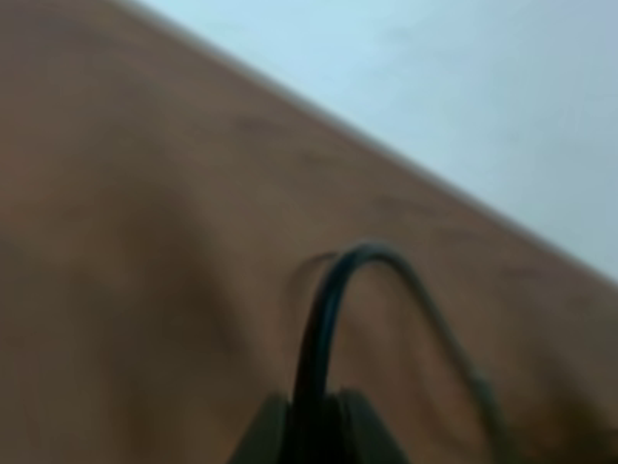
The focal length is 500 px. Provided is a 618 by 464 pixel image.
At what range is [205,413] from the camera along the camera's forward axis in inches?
16.16

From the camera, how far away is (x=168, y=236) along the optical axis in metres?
0.48

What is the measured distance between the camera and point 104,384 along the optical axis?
0.39 m

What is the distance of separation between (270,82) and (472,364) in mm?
433

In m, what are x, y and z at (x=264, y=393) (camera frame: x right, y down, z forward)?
(-0.040, 0.144, 0.444)

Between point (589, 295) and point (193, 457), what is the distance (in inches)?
25.42

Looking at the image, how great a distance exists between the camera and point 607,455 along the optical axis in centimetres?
59.5

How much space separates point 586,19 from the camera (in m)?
0.52

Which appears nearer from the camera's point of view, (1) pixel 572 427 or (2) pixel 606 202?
(1) pixel 572 427

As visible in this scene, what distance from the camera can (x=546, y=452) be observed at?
554 millimetres

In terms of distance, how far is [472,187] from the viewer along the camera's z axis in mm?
715

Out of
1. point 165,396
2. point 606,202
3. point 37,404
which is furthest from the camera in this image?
point 606,202

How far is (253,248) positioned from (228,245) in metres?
0.03

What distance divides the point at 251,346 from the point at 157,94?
0.31 meters

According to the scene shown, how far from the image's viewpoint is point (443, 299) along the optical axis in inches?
24.02

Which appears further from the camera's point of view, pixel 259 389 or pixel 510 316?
pixel 510 316

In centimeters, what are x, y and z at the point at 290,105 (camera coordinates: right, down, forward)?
(-2.5, -16.9, 67.2)

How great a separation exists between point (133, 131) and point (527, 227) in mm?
569

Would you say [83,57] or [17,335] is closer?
[17,335]

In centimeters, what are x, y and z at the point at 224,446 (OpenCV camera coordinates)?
(-6.9, 17.4, 40.4)

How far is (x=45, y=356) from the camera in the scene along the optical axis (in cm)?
38.0

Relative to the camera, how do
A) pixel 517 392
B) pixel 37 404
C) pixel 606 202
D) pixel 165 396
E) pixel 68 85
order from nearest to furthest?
pixel 37 404 → pixel 165 396 → pixel 68 85 → pixel 517 392 → pixel 606 202

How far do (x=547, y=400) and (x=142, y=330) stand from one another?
48.1 centimetres
